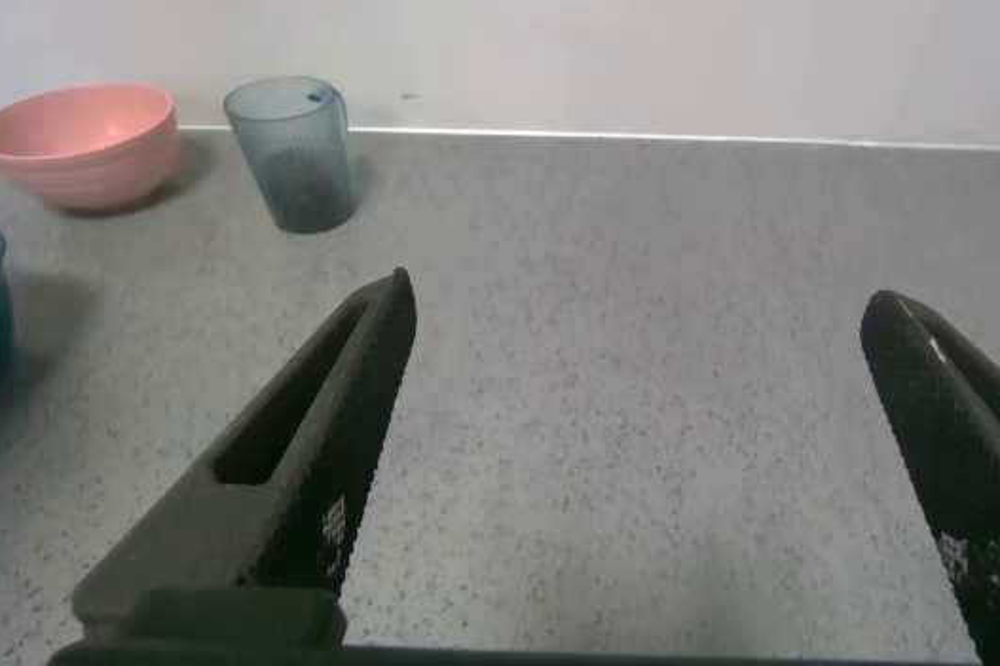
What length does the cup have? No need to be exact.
132 mm
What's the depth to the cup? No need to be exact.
490 mm
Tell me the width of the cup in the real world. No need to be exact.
82 mm
